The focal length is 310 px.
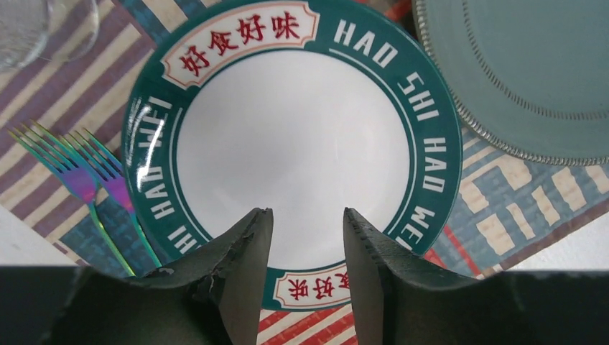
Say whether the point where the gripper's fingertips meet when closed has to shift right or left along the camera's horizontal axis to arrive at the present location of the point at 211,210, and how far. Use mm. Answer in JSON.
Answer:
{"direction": "left", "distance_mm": 64}

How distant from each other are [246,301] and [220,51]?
0.135 m

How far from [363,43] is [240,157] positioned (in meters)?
0.098

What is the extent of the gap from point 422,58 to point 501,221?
13.2 cm

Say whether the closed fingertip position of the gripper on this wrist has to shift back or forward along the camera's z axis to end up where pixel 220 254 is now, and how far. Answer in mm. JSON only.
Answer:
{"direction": "back", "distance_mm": 62}

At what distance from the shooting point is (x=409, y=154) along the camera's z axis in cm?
19.2

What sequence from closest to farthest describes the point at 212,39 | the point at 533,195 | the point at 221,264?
the point at 221,264 < the point at 212,39 < the point at 533,195

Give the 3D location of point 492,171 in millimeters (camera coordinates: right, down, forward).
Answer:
(122, -3, 205)

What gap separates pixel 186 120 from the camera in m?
0.186

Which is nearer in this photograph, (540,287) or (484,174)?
(540,287)

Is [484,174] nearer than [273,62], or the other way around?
[273,62]

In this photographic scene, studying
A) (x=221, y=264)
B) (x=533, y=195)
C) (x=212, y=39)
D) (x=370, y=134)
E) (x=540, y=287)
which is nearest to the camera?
(x=540, y=287)

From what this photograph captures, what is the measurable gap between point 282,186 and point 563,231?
0.204m

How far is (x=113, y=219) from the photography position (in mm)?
219

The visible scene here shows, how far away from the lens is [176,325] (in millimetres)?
51

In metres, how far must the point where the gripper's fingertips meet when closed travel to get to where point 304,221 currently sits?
0.065

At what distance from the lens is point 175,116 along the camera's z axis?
0.183 m

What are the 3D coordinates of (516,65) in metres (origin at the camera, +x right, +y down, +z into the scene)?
(0.120, -0.063, 0.177)

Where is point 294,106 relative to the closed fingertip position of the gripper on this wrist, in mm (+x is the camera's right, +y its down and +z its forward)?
(-7, -59, 36)

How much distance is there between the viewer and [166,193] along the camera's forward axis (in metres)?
0.199

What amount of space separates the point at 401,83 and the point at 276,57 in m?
0.071

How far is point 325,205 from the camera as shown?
0.684ft

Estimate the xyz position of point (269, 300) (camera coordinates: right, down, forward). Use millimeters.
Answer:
(-27, 87, 218)

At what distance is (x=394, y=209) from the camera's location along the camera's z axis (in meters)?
0.206

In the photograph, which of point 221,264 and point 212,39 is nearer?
point 221,264

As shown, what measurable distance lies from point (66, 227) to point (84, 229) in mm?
12

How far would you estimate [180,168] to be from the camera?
0.197 metres
